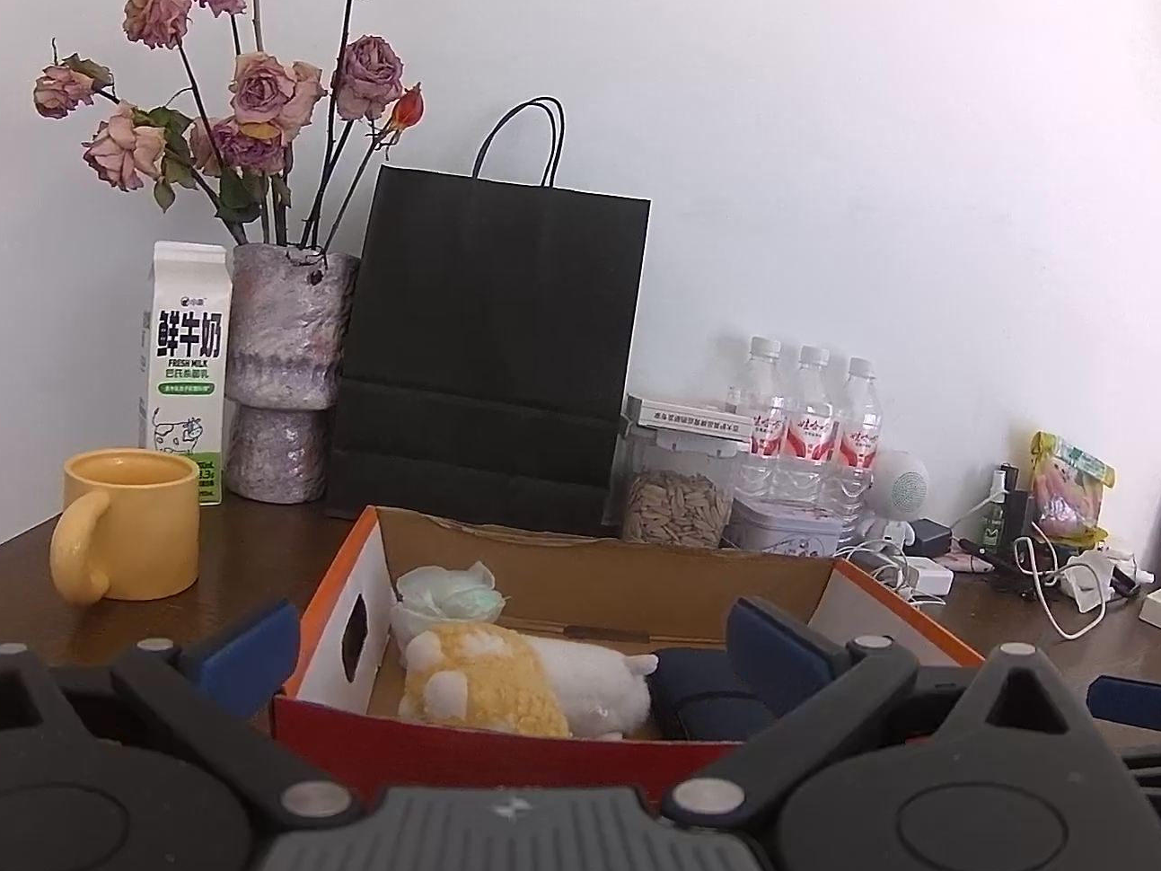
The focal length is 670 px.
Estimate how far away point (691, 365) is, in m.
0.707
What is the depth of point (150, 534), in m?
0.363
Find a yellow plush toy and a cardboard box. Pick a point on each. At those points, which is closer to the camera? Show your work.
Yellow plush toy: pixel (475, 675), depth ≈ 25.6 cm
Cardboard box: pixel (635, 598), depth ≈ 43.2 cm
Comparison: 25.6 < 43.2
Closer to the camera: yellow plush toy
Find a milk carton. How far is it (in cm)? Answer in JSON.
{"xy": [186, 322], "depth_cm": 52.2}
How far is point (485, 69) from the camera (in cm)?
65.2
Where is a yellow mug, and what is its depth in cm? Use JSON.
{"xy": [126, 537], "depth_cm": 35.1}
